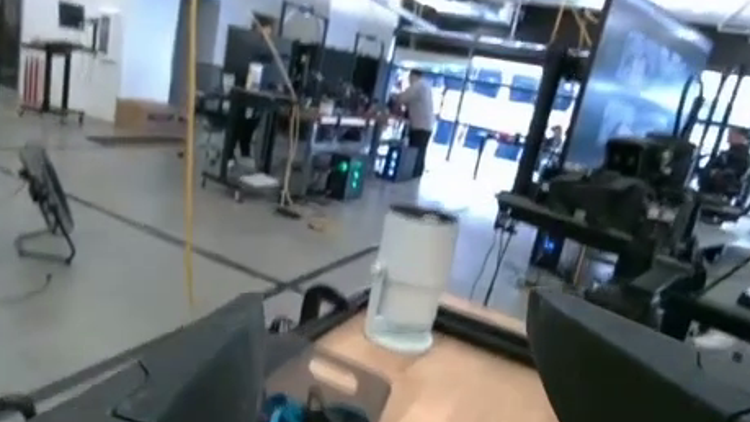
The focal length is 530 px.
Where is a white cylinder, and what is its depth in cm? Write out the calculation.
Location: (422, 229)
Opposite edges: (372, 269), (445, 287)
Span in the image = sqrt((445 - 372)^2 + (287 - 269)^2) = 75 px
True span: about 10.6 cm
Depth = focal length * true span / span in the image = 530 * 10.6 / 75 = 74.9 cm
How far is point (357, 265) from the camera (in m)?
3.68
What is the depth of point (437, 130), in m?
5.75
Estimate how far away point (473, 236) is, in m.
4.84
